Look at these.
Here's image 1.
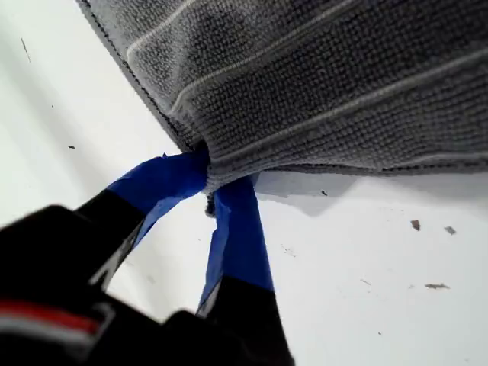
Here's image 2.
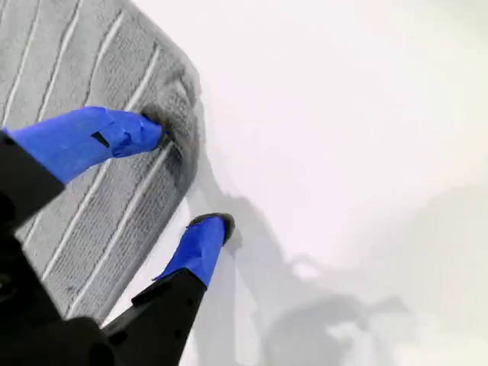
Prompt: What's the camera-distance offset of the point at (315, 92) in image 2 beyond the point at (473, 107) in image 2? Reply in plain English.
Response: By about 0.8 inches.

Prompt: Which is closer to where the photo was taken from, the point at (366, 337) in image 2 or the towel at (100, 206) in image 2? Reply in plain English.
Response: The point at (366, 337) in image 2, it seems.

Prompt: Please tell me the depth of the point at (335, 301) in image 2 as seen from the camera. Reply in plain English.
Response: It's 5.7 inches away.

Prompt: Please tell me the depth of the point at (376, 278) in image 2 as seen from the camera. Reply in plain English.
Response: I'd say 5.4 inches.

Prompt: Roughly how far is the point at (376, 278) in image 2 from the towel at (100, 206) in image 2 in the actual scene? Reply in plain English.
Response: I'd say 5.6 inches.

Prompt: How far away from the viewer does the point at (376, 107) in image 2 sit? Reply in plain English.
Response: Maybe 5.2 inches.

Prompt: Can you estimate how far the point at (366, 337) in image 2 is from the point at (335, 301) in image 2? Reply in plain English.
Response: They're about 0.7 inches apart.

